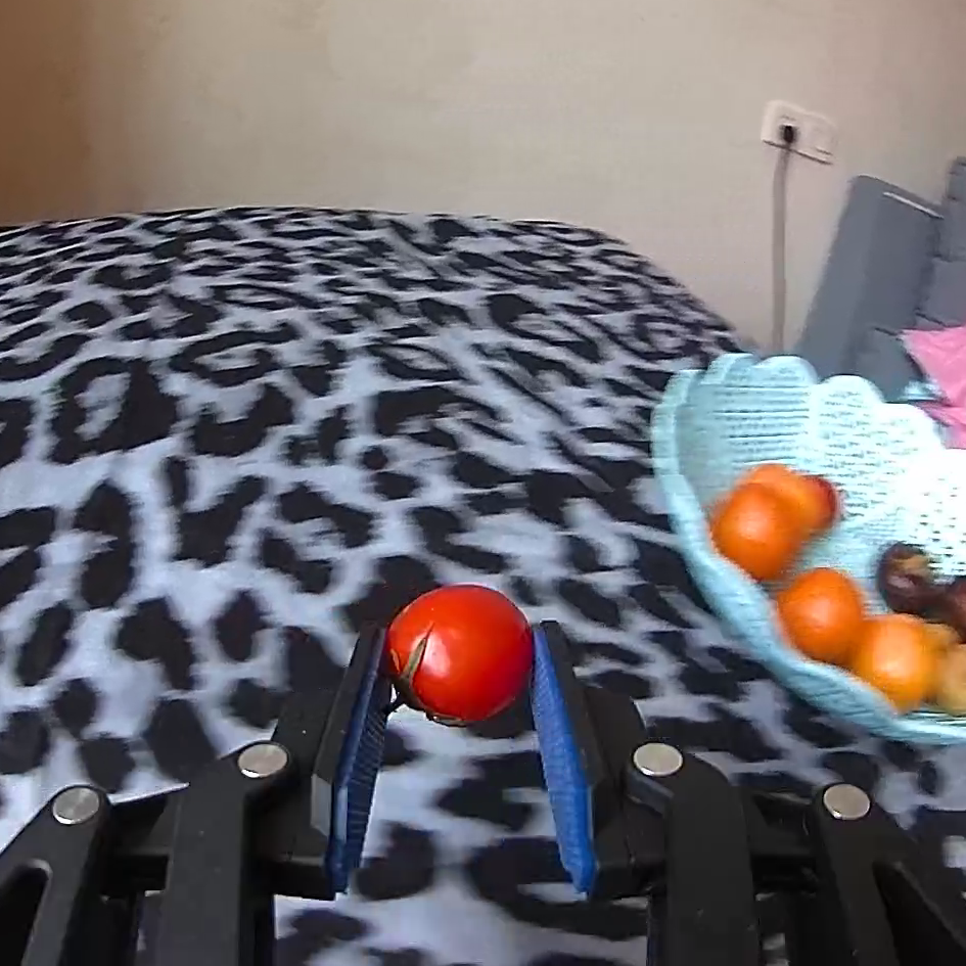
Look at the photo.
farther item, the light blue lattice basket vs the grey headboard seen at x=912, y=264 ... The grey headboard
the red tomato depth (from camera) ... 4.3 inches
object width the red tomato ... 1.1 inches
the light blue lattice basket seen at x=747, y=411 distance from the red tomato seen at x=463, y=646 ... 9.1 inches
